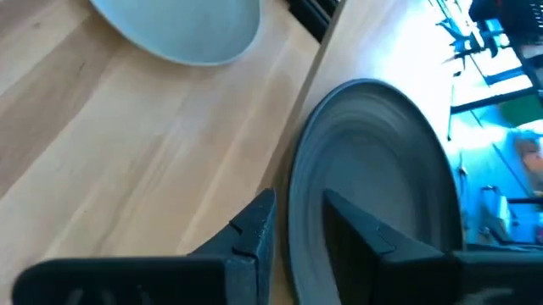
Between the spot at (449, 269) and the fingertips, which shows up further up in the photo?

The fingertips

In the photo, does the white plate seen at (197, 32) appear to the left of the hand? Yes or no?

Yes

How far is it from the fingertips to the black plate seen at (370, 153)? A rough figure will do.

Roughly 12 centimeters

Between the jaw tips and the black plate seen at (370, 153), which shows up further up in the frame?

The black plate seen at (370, 153)

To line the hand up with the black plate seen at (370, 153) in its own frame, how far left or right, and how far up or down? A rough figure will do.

Right by 6 centimeters / down by 2 centimeters

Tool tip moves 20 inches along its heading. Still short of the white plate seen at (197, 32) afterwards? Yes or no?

No

